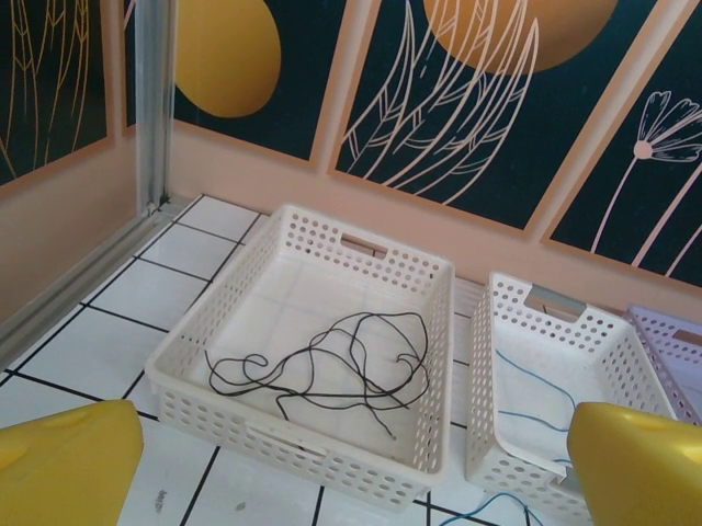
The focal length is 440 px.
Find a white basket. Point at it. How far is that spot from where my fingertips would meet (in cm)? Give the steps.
Where the fingertips would meet: pixel (355, 423), depth ≈ 9.4 cm
White basket: pixel (310, 271), depth ≈ 62.6 cm
Ahead = object depth - fingertip depth = 62.6 - 9.4 = 53.2 cm
Right of the fingertips ≈ -5.6 cm
Down from the fingertips ≈ -2.6 cm
Straight-line distance = √(ahead² + right² + down²) = √(53.2² + (-5.6)² + (-2.6)²) = 53.6 cm
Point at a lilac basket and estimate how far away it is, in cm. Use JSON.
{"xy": [671, 340], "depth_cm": 65.3}
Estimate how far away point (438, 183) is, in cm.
65.2
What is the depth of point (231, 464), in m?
0.38
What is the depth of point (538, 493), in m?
0.40
